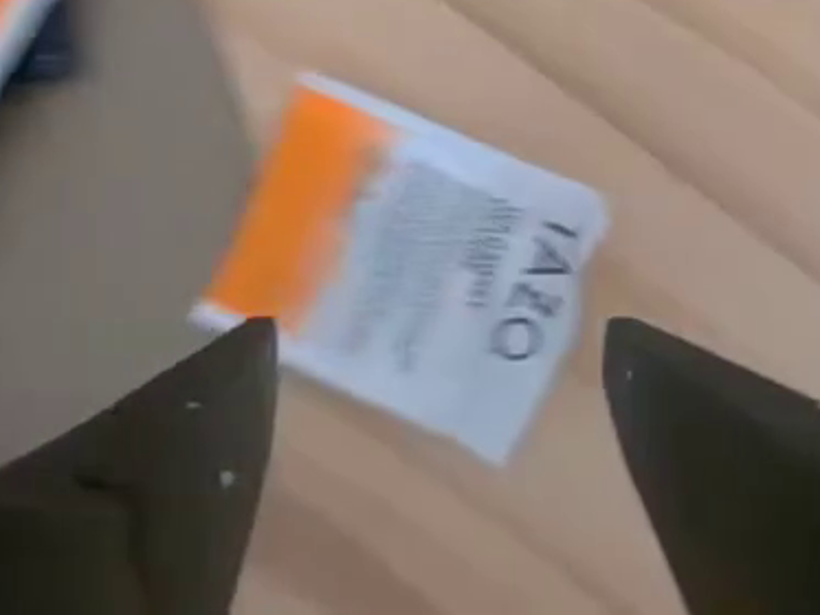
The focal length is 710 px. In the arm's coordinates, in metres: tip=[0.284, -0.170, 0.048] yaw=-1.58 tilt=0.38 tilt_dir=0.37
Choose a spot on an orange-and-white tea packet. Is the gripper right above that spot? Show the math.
Orange-and-white tea packet: pixel (405, 266)
Spot straight below the gripper: (461, 302)
Gap right in the picture: about -0.013 m
Gap up in the picture: about 0.008 m
Picture right, in the arm's axes = (cos(yaw), sin(yaw)) = (cos(-1.58), sin(-1.58)) = (-0.009, -1.000)
Picture up, in the arm's axes = (-sin(yaw), cos(yaw)) = (1.000, -0.009)
Move = gap right * picture right + gap up * picture up = -0.013 * (-0.009, -1.000) + 0.008 * (1.000, -0.009) = (0.008, 0.013) m
Goal = tip + move = (0.284, -0.170) + (0.008, 0.013) = (0.292, -0.157) m
Distance to move = sqrt(0.008^2 + 0.013^2) = 0.015 m
Lined up (within 0.02 m)? 0.015 < 0.02, so yes
